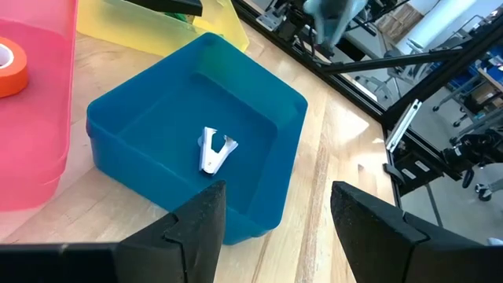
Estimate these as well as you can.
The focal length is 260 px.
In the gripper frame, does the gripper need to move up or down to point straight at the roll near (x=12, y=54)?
up

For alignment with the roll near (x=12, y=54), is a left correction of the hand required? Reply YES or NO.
YES

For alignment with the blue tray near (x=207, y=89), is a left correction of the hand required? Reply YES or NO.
YES

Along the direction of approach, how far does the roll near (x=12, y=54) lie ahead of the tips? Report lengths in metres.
~0.154 metres

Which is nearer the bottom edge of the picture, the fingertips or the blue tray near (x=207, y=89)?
the fingertips

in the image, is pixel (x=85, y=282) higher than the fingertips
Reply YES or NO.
NO

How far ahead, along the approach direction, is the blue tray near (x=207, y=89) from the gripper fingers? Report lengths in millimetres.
~305 millimetres

